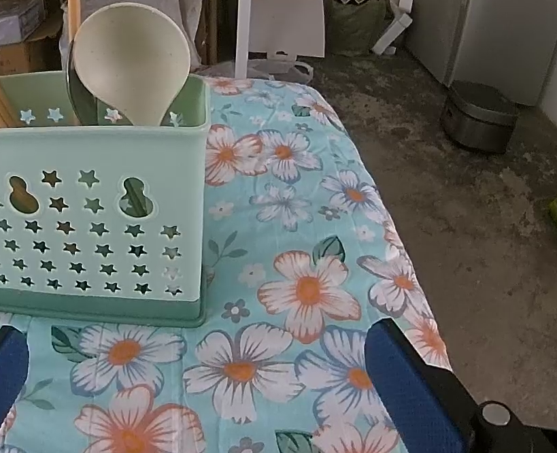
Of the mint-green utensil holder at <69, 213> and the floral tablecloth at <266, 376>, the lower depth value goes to the mint-green utensil holder.
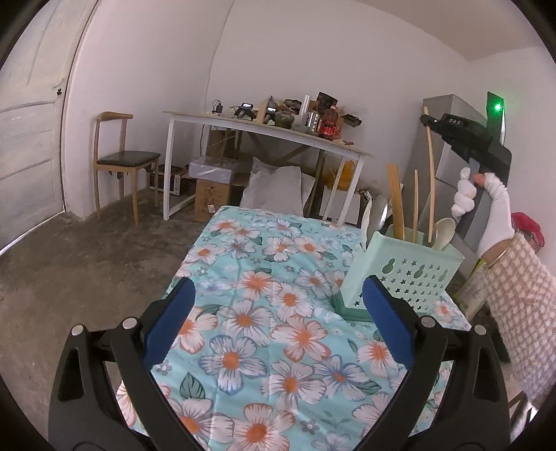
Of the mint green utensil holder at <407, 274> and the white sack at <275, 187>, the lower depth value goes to the mint green utensil holder.
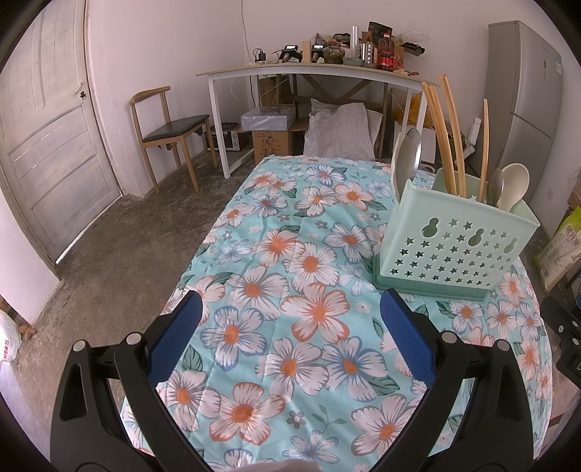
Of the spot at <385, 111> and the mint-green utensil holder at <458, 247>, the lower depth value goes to the mint-green utensil holder at <458, 247>.
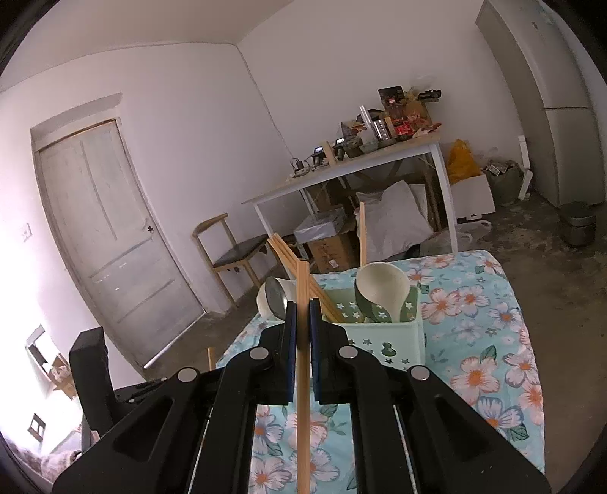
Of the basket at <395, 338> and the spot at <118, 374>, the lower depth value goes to the basket at <395, 338>.
